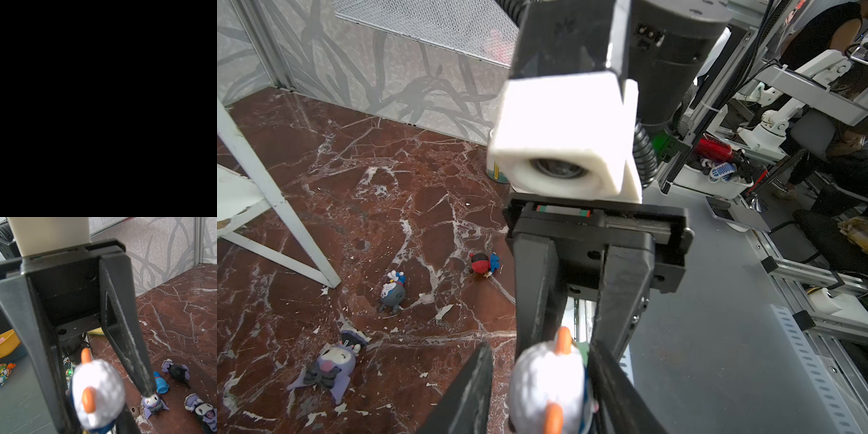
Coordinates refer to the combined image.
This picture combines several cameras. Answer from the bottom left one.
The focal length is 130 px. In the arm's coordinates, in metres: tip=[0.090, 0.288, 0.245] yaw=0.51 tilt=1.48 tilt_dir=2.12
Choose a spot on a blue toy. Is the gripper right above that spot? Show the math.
Blue toy: at (161, 382)
Going straight down, the gripper lands at: (96, 401)
Offset right in the picture ≈ 0.075 m
Offset up in the picture ≈ 0.131 m
Picture right, in the arm's axes = (cos(yaw), sin(yaw)) = (cos(0.51), sin(0.51)) = (0.873, 0.488)
Picture up, in the arm's axes = (-sin(yaw), cos(yaw)) = (-0.488, 0.873)
Move = offset right × picture right + offset up × picture up = 0.075 × (0.873, 0.488) + 0.131 × (-0.488, 0.873) = (0.002, 0.151) m
Goal = tip + move = (0.090, 0.288) + (0.002, 0.151) = (0.092, 0.439) m
Length of the move = √(0.002² + 0.151²) = 0.151 m
Lined up (within 0.02 m)? 0.151 ≥ 0.02, so no
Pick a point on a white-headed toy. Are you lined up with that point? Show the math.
White-headed toy: at (97, 391)
Going straight down, the gripper lands at: (96, 401)
Offset right in the picture ≈ 0.017 m
Offset up in the picture ≈ -0.020 m (measured parallel to the ground, though from here the point appears above the landing spot)
Picture right, in the arm's axes = (cos(yaw), sin(yaw)) = (cos(0.51), sin(0.51)) = (0.873, 0.488)
Picture up, in the arm's axes = (-sin(yaw), cos(yaw)) = (-0.488, 0.873)
Move = offset right × picture right + offset up × picture up = 0.017 × (0.873, 0.488) + (-0.020) × (-0.488, 0.873) = (0.025, -0.009) m
Goal = tip + move = (0.090, 0.288) + (0.025, -0.009) = (0.115, 0.279) m
Length of the move = √(0.025² + (-0.009)²) = 0.027 m
Lined up (within 0.02 m)? 0.027 ≥ 0.02, so no
